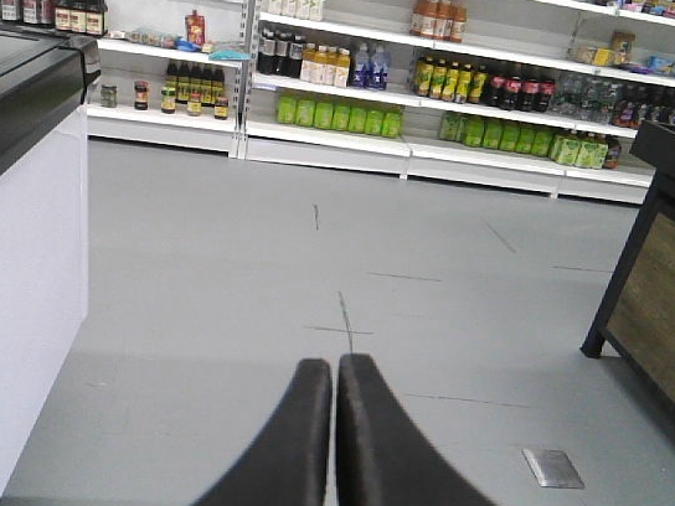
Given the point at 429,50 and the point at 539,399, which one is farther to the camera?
the point at 429,50

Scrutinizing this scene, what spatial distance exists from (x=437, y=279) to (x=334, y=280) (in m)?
0.519

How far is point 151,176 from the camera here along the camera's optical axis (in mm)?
2709

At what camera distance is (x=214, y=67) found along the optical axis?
3.235 metres

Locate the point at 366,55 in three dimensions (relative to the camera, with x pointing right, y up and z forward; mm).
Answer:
(151, 1027, 3176)

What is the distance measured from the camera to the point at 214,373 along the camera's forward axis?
165.3 cm

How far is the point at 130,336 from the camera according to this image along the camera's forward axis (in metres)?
1.682

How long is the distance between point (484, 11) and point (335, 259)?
1.909 metres

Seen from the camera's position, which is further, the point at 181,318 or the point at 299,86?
the point at 299,86

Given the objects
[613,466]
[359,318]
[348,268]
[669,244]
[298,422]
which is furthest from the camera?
[348,268]

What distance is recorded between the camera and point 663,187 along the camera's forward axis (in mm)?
1691

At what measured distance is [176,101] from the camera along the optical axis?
3199mm

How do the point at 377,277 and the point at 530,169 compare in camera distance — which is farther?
the point at 530,169

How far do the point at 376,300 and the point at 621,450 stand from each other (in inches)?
34.72

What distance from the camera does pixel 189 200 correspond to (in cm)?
253.8

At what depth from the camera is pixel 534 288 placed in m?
2.515

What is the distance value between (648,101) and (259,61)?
216.4cm

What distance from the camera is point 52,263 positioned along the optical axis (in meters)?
0.906

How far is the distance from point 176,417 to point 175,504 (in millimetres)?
259

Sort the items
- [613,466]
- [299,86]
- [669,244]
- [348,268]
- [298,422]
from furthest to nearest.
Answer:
[299,86] > [348,268] > [669,244] > [613,466] > [298,422]

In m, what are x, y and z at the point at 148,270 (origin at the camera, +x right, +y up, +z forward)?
(-0.601, -0.058, 1.955)

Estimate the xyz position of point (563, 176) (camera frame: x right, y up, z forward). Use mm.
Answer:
(1258, 424, 3426)

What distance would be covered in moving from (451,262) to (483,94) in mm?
1270
